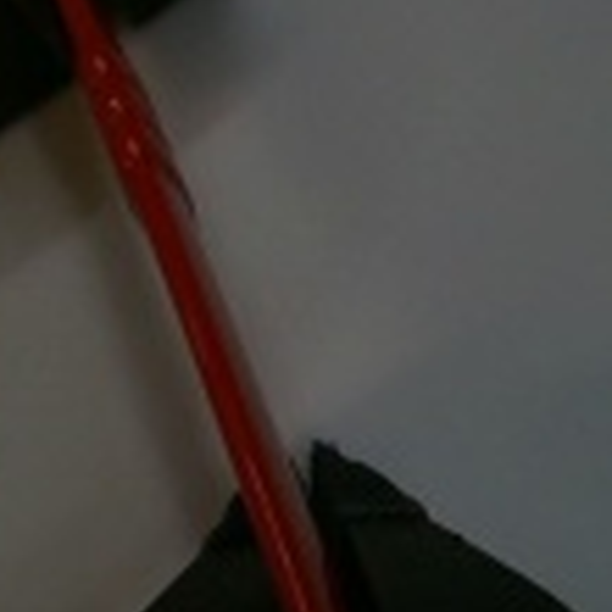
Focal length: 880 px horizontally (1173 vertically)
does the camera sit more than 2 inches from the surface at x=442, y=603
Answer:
Yes
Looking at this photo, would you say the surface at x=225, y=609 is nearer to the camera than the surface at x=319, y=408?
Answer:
Yes
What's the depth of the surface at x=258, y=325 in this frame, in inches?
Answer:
About 5.7 inches
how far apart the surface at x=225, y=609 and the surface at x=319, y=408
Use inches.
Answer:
About 2.1 inches
